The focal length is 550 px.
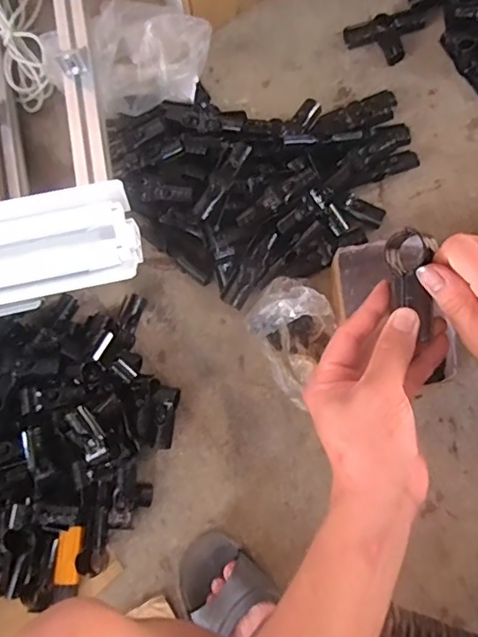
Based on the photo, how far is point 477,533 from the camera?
2.341 ft

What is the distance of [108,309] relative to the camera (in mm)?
833

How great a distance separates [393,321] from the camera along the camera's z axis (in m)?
0.37

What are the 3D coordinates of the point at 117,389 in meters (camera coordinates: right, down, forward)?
(-0.161, 0.094, 0.751)

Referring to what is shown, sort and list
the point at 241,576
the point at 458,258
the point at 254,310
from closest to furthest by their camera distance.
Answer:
1. the point at 458,258
2. the point at 241,576
3. the point at 254,310

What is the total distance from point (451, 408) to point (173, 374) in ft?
1.29

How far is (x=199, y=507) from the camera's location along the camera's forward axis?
751 mm

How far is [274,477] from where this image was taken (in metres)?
0.75

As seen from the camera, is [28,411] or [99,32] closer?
[28,411]

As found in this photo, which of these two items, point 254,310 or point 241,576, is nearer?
point 241,576

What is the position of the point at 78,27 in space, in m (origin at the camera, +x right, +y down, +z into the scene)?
(-0.230, -0.417, 0.781)

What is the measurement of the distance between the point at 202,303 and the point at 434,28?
23.71 inches

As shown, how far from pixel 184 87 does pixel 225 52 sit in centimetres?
13.4

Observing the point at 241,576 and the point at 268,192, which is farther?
the point at 268,192

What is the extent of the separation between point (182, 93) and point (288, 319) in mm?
423

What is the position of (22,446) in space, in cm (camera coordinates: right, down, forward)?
(-28.0, 16.5, 73.9)

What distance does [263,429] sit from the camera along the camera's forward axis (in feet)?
2.50

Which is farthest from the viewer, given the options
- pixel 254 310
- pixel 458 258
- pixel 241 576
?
pixel 254 310

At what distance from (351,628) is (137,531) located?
1.574 feet

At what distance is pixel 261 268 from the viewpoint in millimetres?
775

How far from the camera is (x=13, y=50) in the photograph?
921 millimetres

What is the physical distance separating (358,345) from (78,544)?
20.66 inches

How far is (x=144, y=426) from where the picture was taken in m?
0.75
